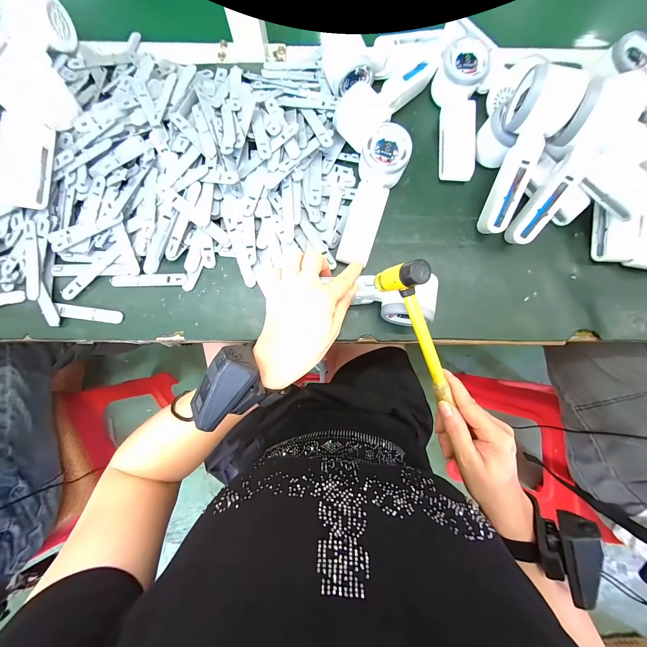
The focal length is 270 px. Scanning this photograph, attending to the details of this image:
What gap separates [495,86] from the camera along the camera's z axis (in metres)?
0.375

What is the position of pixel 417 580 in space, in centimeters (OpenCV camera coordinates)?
(5.7, 15.7, 16.6)

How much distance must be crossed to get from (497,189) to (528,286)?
13.0 centimetres

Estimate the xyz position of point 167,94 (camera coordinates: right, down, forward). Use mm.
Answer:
(-205, -300, 357)

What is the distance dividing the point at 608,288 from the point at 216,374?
0.489 metres

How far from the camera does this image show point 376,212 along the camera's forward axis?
0.345 metres

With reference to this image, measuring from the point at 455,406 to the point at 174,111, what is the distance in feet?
1.595

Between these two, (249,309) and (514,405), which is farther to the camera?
(514,405)

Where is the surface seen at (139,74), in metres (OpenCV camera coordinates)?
(-0.248, -0.335, 0.367)

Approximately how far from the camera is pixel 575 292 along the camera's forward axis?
353 millimetres

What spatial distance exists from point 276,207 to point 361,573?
357mm

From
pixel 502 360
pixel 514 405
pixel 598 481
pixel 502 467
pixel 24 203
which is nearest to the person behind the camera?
pixel 502 467

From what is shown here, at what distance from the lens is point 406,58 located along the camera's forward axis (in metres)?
0.374

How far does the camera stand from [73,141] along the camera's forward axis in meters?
0.349

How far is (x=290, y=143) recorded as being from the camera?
0.338 metres

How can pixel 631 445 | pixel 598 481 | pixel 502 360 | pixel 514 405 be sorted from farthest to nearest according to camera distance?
pixel 502 360 > pixel 514 405 > pixel 598 481 > pixel 631 445

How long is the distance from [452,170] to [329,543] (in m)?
0.431

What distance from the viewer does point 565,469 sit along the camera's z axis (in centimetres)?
58.5

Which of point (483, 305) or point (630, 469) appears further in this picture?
point (630, 469)

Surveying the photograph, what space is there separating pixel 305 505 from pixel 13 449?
557 mm

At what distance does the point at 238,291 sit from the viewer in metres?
0.343

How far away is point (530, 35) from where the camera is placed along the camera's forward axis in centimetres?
67.8

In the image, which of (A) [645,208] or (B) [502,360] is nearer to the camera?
(A) [645,208]
